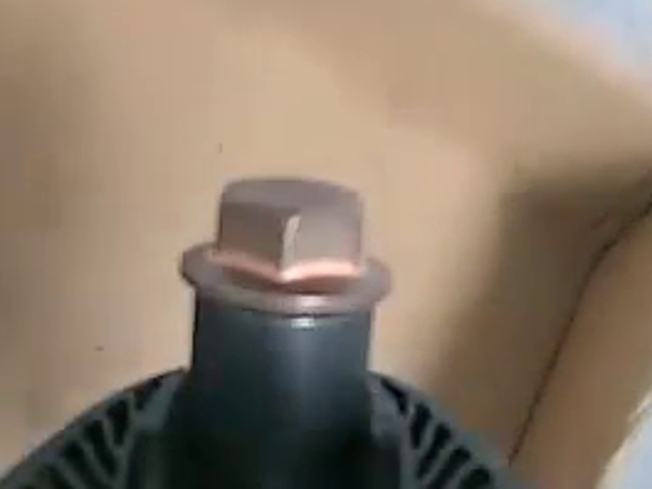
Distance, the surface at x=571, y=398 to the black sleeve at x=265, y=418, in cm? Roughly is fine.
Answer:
12 centimeters
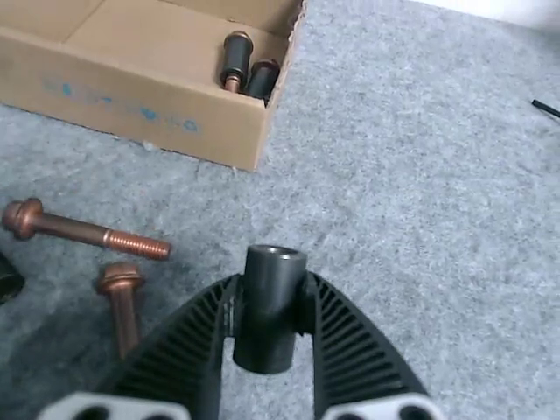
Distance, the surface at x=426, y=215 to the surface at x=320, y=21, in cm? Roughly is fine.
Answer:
20 centimeters
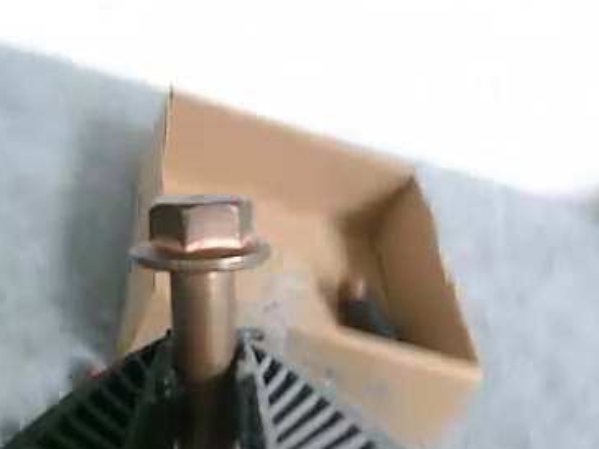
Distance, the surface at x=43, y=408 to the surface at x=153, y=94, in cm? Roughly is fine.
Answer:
25 centimeters
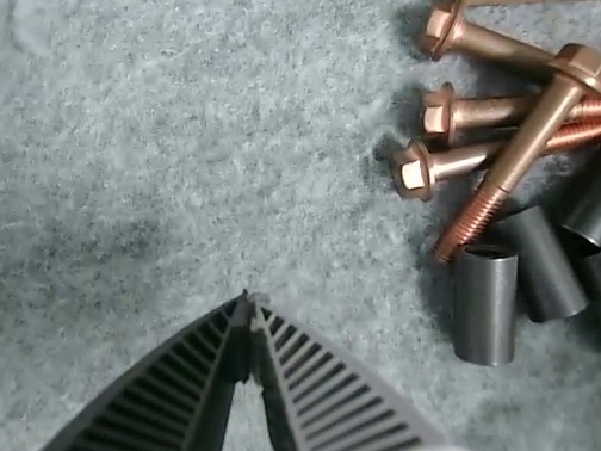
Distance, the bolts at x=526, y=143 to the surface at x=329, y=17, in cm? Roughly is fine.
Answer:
8 centimeters
